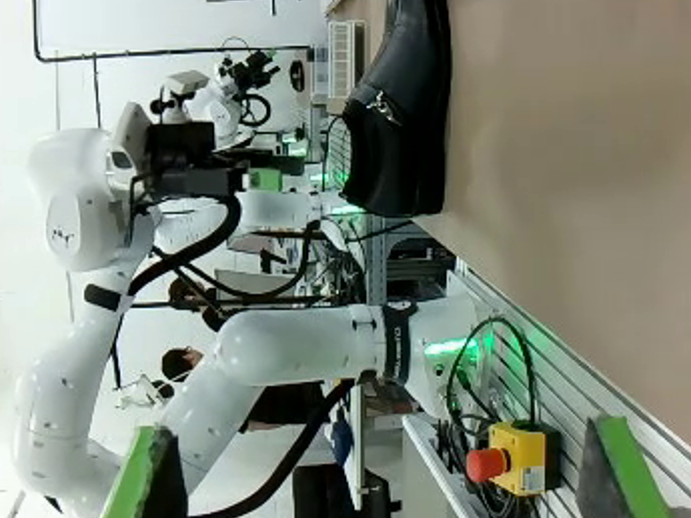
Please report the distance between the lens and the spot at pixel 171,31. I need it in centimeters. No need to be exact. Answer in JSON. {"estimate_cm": 418}
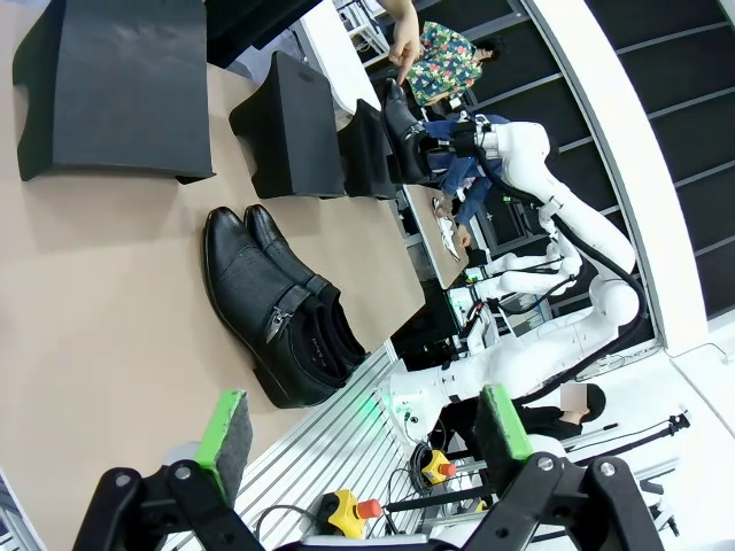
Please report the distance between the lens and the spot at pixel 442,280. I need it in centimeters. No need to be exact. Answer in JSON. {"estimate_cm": 216}
